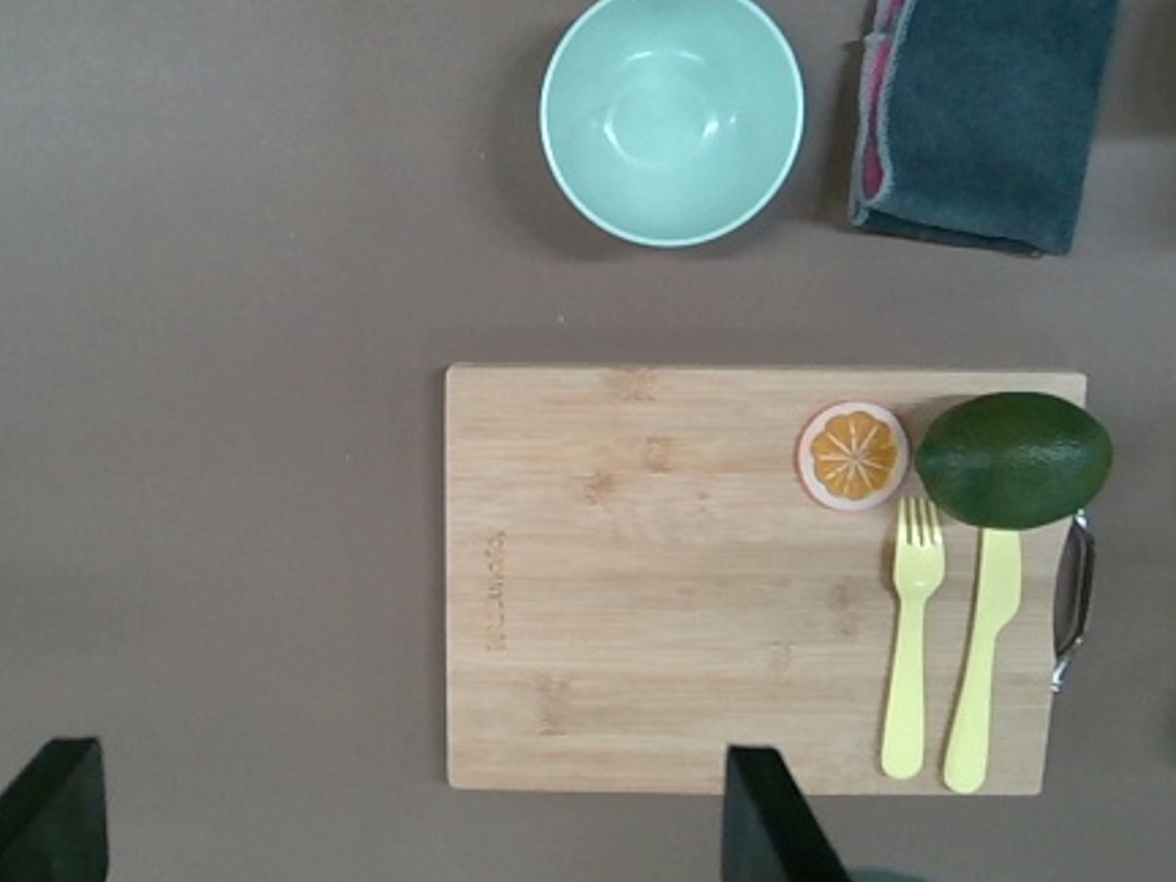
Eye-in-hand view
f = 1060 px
Query: With the gripper opened to 0.04 m, will the orange slice fit between the fingers?
A) No
B) Yes
Result: A
Query: how far away is the cutting board from the camera in this shot
A) 0.57 m
B) 0.81 m
C) 1.15 m
Result: A
